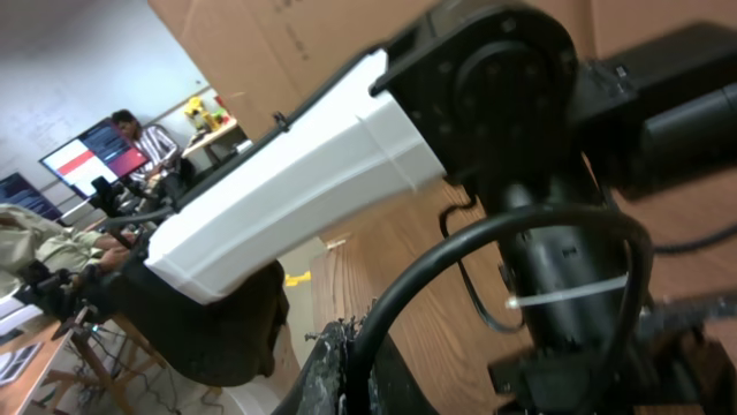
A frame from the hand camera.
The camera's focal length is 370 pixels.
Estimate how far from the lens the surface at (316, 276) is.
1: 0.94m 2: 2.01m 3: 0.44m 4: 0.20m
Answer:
1
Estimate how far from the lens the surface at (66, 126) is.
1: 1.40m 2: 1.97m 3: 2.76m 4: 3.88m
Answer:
4
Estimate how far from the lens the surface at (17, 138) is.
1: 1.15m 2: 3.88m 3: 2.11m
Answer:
2
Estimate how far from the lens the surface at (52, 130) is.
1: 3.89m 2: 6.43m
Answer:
1
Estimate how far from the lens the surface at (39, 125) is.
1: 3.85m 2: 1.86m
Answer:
1
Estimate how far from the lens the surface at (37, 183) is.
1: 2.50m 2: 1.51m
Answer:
1
